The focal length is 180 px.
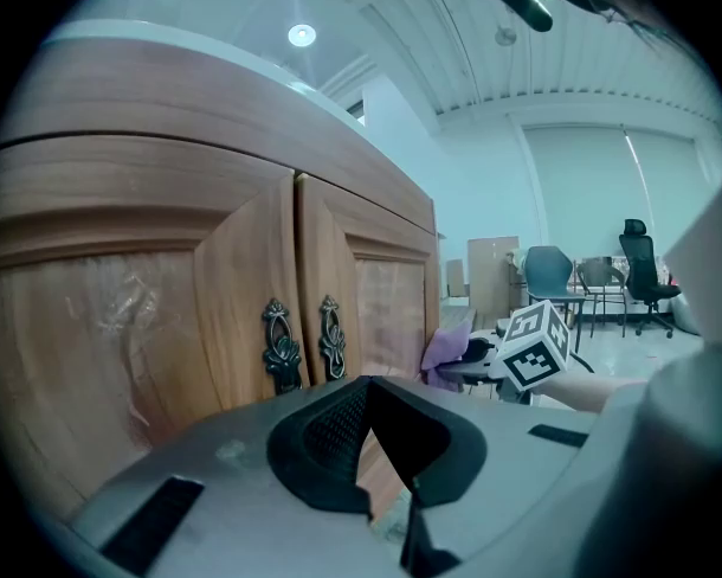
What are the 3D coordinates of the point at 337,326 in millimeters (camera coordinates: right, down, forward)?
(-16, 25, 118)

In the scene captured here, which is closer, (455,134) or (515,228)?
(515,228)

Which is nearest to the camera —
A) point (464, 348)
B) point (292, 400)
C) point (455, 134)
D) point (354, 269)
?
point (292, 400)

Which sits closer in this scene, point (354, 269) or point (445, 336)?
point (354, 269)

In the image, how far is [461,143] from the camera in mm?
1743

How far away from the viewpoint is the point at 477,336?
0.851 ft

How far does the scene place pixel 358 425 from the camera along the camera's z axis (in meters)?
0.084

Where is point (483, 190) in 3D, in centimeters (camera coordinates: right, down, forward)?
(144.7, -117.7, 170.4)

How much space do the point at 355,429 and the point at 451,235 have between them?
235.6cm

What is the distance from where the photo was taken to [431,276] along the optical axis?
0.951 ft

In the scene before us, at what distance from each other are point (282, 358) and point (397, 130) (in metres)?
3.378

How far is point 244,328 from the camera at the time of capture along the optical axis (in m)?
0.076

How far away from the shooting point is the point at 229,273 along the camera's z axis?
72 millimetres

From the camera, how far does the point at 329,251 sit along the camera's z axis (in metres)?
0.116

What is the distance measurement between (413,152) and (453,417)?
3.011m

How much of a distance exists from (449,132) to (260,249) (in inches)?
117.42

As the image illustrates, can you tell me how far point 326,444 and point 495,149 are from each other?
2.806 metres

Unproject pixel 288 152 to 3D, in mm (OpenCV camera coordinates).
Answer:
(-45, -84, 89)

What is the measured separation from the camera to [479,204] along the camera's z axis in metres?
1.759

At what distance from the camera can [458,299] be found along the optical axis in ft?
6.611

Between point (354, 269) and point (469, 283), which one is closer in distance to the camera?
point (354, 269)

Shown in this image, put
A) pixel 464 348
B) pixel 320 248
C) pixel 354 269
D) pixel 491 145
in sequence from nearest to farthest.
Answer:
pixel 320 248 → pixel 354 269 → pixel 464 348 → pixel 491 145

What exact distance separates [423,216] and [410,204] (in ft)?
0.158
